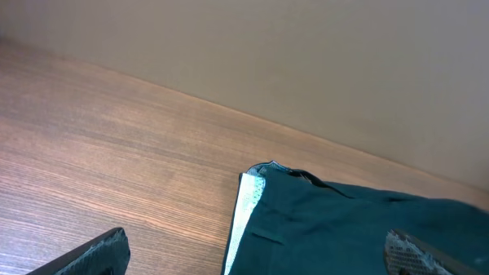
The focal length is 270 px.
- Quick one: lateral offset from the jaws to the black fabric at column 320, row 223? Answer in centimeters. Roughly is fine.
- right 8 cm
- Looking at this photo, what's the depth of the black fabric at column 320, row 223? Answer in centimeters. Roughly is fine.
- 35 cm
